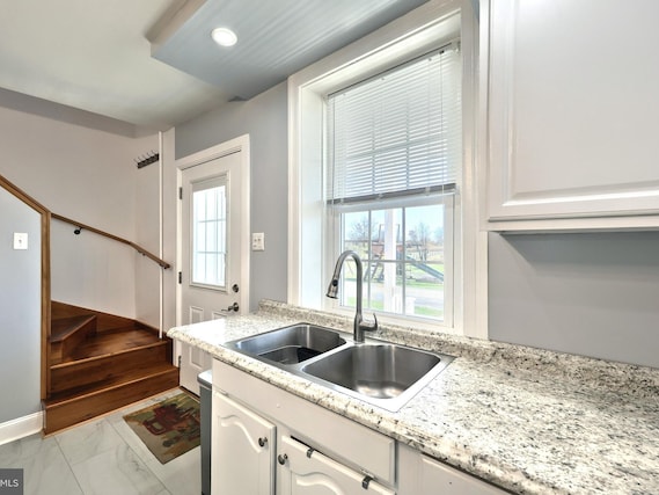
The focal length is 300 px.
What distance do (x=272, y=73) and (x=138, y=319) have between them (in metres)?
3.01

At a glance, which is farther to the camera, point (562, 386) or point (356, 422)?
point (562, 386)

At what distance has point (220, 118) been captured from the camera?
2285 millimetres

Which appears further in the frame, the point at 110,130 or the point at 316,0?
the point at 110,130

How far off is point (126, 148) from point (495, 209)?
3907 millimetres

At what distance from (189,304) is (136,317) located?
1.25 m

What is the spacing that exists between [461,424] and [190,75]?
7.66 feet

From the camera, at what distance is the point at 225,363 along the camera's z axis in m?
1.17

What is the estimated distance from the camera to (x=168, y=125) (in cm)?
279

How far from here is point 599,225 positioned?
0.74 m

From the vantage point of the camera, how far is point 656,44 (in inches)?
26.6

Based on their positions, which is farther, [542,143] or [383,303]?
[383,303]

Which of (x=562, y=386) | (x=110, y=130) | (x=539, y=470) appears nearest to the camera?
(x=539, y=470)

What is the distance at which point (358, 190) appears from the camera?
1.68 metres

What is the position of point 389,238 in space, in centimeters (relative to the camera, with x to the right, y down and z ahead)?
(31, -5, 160)

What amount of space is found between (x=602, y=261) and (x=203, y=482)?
75.3 inches

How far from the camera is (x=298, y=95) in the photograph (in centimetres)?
175

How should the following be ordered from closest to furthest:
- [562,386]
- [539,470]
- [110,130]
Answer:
1. [539,470]
2. [562,386]
3. [110,130]

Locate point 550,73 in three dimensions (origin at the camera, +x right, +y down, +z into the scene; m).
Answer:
(0.55, -0.44, 0.78)

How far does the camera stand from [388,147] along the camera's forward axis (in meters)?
1.54

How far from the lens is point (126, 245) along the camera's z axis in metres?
3.34

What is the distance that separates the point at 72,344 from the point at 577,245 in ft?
11.2

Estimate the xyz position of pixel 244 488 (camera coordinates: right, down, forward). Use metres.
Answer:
(-0.31, 0.89, 1.08)
